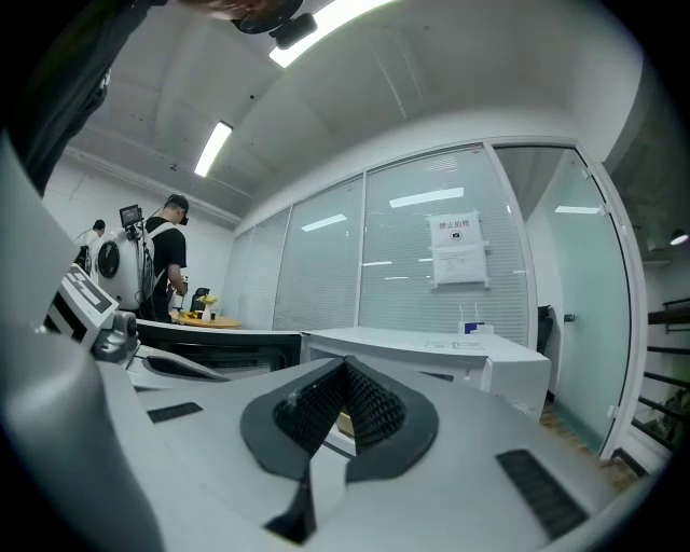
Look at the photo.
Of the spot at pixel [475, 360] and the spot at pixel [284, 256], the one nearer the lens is the spot at pixel [475, 360].
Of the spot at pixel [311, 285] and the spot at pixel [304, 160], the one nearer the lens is the spot at pixel [311, 285].
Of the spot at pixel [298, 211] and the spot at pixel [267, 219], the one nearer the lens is the spot at pixel [298, 211].
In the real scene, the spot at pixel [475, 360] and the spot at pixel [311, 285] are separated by 4.5 feet, point to point.
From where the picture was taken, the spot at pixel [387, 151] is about 4.3 feet away.
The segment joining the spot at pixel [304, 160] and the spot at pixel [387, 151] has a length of 4.7 feet.
